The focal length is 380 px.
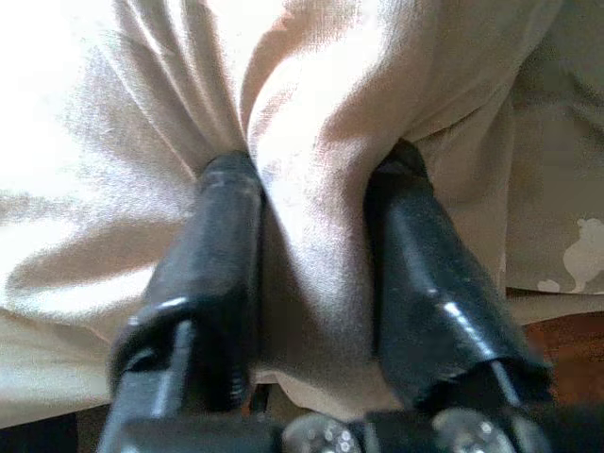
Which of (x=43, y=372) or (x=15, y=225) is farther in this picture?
(x=43, y=372)

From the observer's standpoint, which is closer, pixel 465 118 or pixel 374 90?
pixel 374 90

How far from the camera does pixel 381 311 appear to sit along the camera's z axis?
61 mm

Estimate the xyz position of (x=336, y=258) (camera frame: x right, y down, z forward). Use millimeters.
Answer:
(6, 6, 62)

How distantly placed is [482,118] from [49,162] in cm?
11.4

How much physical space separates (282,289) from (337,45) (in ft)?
0.137

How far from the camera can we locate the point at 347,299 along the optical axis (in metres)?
0.061

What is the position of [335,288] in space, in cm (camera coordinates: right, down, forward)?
(0.5, 1.1, 6.1)

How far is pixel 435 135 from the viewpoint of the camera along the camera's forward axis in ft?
0.318

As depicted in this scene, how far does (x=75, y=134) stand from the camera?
0.294 ft

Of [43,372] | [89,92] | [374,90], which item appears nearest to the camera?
[374,90]

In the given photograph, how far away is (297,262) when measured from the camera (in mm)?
64

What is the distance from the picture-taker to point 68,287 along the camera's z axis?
101 millimetres

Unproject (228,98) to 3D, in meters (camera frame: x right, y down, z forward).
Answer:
(-0.015, -0.026, 0.078)

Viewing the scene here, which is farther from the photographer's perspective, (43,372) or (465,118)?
(43,372)

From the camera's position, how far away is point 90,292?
3.90 inches

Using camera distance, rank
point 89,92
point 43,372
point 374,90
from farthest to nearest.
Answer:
point 43,372
point 89,92
point 374,90

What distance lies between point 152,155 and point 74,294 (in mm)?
45

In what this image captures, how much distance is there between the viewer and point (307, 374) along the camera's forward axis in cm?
6.7

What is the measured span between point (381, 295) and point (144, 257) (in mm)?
63

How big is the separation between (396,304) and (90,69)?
0.084 meters

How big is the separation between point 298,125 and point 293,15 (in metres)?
0.018

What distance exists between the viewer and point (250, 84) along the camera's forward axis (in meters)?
0.072
